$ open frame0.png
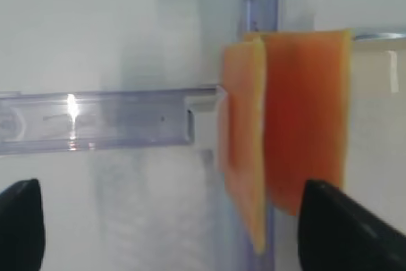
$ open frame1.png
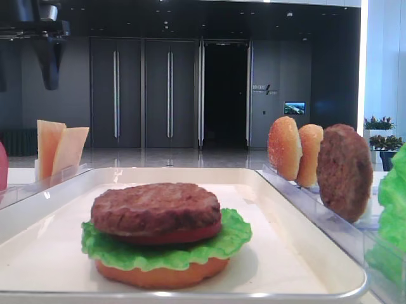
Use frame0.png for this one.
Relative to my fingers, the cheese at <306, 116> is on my right.
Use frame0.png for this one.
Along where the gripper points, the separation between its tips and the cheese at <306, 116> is 7.3 centimetres.
